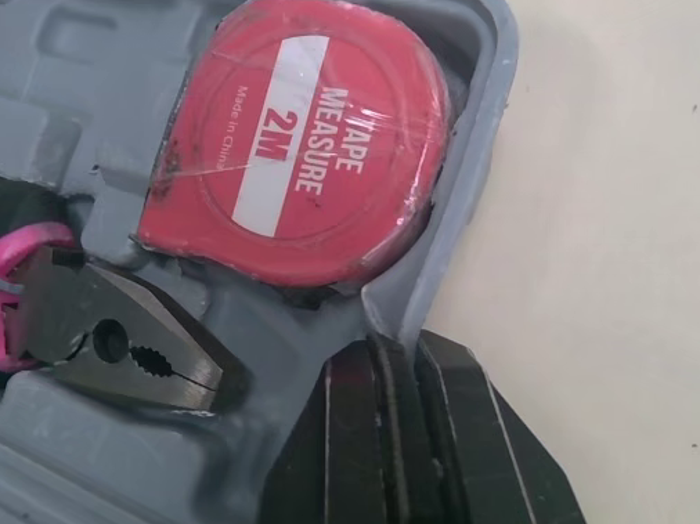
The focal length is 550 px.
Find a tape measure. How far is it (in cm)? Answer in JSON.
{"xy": [303, 152], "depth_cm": 9.6}
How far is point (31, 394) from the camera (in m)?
0.114
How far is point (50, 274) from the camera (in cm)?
11.5
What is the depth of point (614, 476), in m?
0.096
